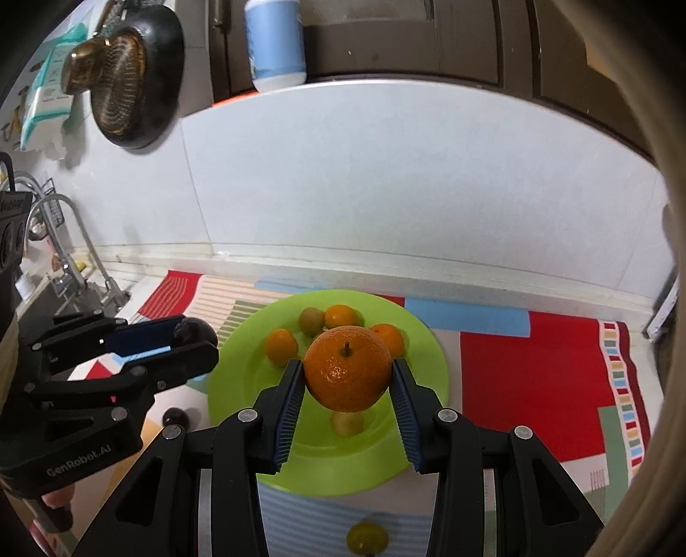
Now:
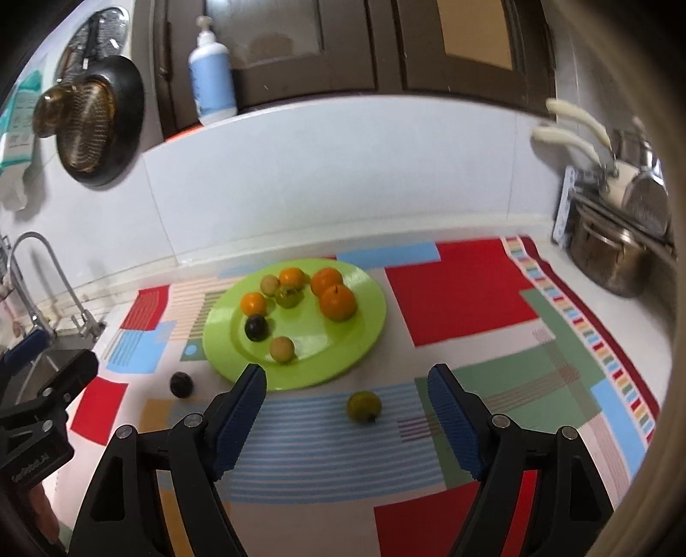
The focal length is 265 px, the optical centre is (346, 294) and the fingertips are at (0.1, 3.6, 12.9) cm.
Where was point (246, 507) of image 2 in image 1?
out of view
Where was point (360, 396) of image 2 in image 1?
[366, 530]
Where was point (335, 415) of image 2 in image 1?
[331, 536]
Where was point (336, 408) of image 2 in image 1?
[335, 530]
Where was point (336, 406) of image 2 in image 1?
[336, 527]
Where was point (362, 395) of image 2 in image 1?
[369, 529]
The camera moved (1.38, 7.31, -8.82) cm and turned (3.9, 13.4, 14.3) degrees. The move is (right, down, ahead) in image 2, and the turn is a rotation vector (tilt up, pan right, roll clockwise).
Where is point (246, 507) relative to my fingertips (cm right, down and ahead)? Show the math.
Match in image 1: out of view, so can't triangulate
Depth ≈ 14.2 cm
Right of the camera ≈ -7.7 cm
Down from the camera ≈ 16.3 cm
Offset = (right, down, depth) - fingertips = (-7.7, 16.3, 14.2) - (0.1, 3.6, 12.9) = (-7.8, 12.7, 1.3) cm
Between the fingers? no
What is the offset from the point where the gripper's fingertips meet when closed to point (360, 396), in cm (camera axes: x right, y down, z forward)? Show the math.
Match in image 1: (366, 530)
Lens distortion: too large to triangulate
Depth ≈ 19.8 cm
Right of the camera ≈ 1.1 cm
Down from the camera ≈ 8.0 cm
Offset = (right, down, depth) - fingertips = (1.1, 8.0, 19.8) - (0.1, 3.6, 12.9) = (1.0, 4.4, 6.9) cm
Between the fingers? no
